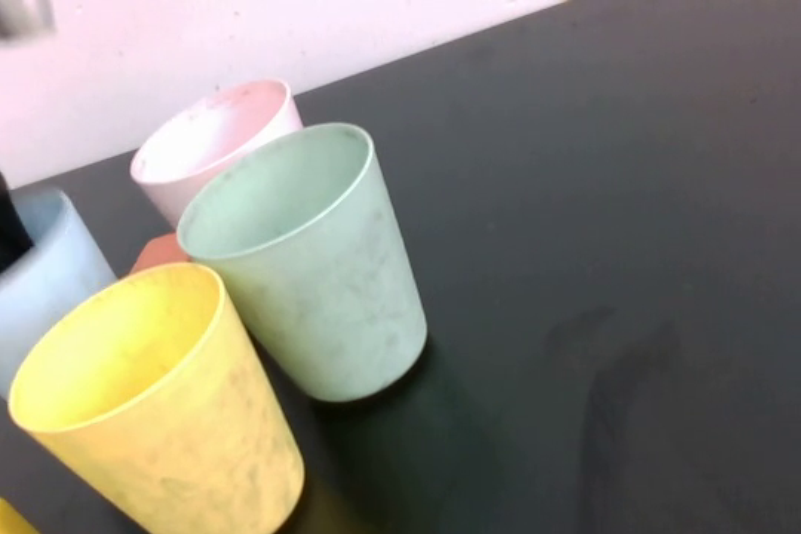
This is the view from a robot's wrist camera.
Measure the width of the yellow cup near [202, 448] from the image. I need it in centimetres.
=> ~6.8 centimetres
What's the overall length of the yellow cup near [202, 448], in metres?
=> ~0.103 metres
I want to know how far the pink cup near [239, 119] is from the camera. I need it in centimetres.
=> ~41.3 centimetres
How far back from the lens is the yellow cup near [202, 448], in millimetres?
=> ~278 millimetres
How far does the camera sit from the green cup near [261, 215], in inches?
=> ~14.2 inches
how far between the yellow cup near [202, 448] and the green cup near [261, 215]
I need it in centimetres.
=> ~12.1 centimetres
